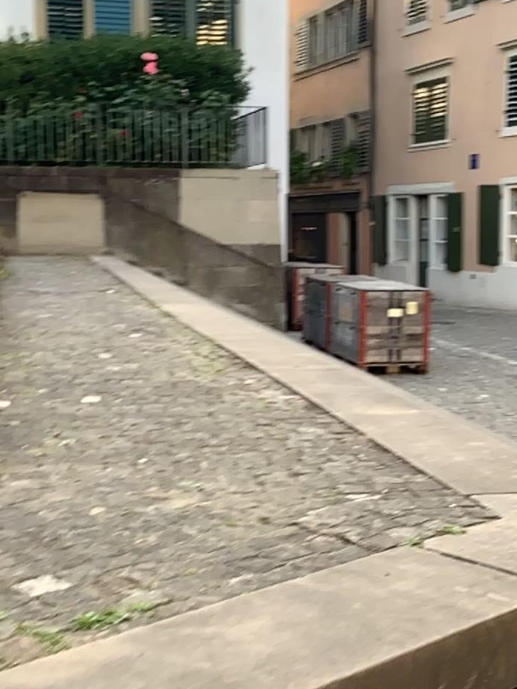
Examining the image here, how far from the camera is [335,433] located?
340cm

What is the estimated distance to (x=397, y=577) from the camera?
2.12 m

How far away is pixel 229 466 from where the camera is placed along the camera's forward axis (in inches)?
117

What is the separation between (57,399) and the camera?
12.5 feet

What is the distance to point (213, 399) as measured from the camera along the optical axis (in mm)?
3887

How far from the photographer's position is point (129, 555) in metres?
2.31
